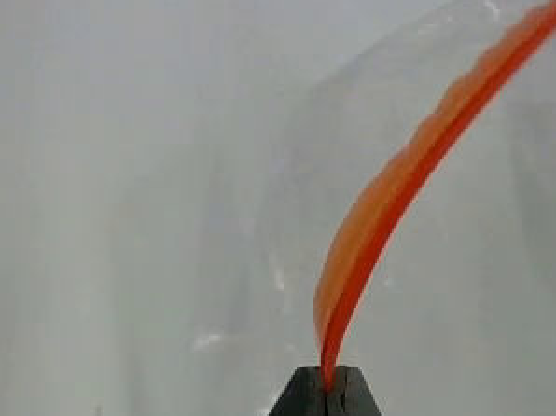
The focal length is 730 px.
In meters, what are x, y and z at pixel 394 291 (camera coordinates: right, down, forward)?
(0.067, 0.048, 0.414)

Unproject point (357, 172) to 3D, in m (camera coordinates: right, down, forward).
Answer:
(0.048, -0.021, 0.444)

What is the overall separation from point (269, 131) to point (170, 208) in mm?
78

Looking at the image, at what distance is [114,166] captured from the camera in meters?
0.43

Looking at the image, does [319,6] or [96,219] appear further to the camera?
[319,6]

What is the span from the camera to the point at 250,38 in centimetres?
47.7

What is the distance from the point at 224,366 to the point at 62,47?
0.707 feet

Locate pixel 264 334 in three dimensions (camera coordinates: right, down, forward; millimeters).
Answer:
(-8, 70, 401)

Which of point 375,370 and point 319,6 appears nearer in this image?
point 375,370

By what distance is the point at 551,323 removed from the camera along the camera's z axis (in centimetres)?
42.5

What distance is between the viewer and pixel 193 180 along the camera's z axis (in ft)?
1.42

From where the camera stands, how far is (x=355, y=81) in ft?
1.54

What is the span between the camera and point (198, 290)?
40.6cm

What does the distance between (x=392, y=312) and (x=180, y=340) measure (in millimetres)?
120

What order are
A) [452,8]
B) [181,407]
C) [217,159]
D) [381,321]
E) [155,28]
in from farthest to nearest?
[452,8] → [155,28] → [217,159] → [381,321] → [181,407]

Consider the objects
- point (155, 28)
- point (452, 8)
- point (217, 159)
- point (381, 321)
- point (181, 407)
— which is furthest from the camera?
point (452, 8)

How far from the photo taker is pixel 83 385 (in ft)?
1.24

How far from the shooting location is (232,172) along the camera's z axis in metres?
0.44

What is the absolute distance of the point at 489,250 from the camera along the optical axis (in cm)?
43.3

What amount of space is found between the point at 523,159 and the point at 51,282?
0.29 metres

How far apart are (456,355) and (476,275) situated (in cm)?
5.1

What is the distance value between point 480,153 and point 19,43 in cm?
28.6

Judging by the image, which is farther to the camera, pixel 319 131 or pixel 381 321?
pixel 319 131
